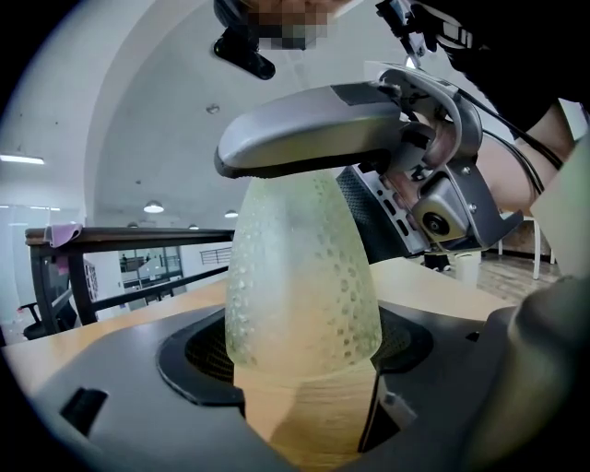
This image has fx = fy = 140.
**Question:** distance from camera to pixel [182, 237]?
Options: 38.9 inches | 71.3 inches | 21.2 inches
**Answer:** 21.2 inches

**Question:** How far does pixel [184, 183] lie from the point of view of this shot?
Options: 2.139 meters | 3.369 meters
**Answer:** 3.369 meters

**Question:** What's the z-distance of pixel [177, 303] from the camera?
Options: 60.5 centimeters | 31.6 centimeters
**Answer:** 31.6 centimeters

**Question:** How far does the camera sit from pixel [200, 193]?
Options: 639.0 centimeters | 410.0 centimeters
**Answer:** 410.0 centimeters

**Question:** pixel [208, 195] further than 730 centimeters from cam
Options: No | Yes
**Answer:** No

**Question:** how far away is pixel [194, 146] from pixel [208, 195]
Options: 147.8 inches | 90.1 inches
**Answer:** 90.1 inches

